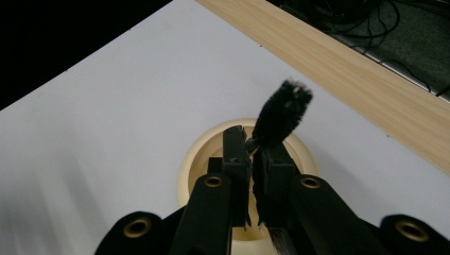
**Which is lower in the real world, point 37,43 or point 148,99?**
point 148,99

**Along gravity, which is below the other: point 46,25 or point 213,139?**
point 46,25

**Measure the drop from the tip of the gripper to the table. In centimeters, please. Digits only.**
15.2

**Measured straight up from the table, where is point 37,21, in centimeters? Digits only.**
5.2

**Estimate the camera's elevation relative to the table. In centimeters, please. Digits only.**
25.5

